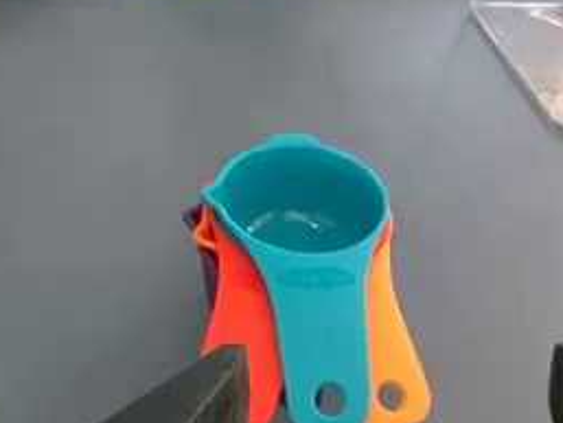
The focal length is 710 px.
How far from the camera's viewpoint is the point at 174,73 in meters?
0.530

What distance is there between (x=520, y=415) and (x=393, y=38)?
1.171 feet

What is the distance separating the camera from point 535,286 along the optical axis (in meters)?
0.361

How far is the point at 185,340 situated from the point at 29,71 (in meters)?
0.283

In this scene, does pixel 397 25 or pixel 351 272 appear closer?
pixel 351 272

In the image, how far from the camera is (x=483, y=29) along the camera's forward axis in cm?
59.1

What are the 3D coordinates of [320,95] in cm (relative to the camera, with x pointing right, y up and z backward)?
(2.9, 8.0, -50.8)

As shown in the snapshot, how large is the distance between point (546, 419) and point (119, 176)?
0.273 metres

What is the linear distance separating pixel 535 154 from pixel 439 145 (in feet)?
0.205

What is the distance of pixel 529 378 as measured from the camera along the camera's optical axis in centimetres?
31.5

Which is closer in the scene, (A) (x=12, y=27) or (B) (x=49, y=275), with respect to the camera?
(B) (x=49, y=275)

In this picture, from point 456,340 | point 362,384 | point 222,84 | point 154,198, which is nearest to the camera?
point 362,384

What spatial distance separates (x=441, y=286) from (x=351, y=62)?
0.240 meters

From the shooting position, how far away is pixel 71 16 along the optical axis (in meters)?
0.597

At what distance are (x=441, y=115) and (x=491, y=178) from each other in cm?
7.5

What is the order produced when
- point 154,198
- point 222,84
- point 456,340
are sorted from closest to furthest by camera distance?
point 456,340 → point 154,198 → point 222,84

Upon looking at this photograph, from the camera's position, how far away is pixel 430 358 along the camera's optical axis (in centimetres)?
32.5

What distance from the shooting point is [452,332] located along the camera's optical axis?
33.7 centimetres

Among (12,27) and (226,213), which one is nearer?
(226,213)

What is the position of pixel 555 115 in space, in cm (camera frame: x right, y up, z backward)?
(18.7, 6.6, -47.7)

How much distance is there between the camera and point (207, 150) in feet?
1.488

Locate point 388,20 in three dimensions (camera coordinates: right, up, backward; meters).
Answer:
(0.091, 0.157, -0.600)

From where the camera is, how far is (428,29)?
1.936ft
